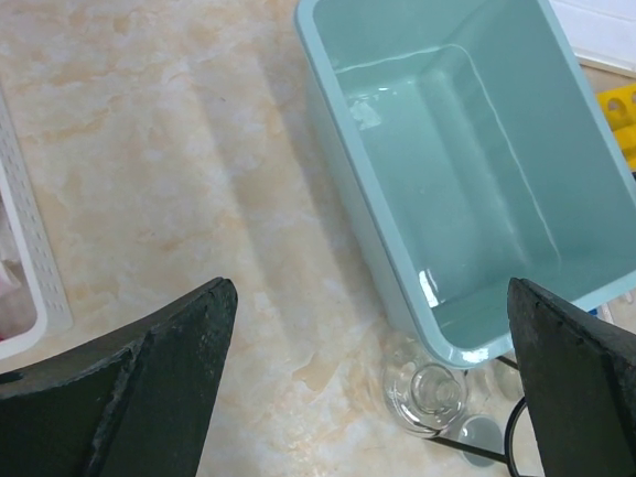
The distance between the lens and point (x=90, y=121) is 44.3 cm.
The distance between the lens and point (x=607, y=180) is 36.0 cm.
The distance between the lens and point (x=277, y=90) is 47.7 cm.
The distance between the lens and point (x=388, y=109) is 48.7 cm.
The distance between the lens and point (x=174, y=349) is 10.9 cm.
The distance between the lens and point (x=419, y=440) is 42.7 cm.
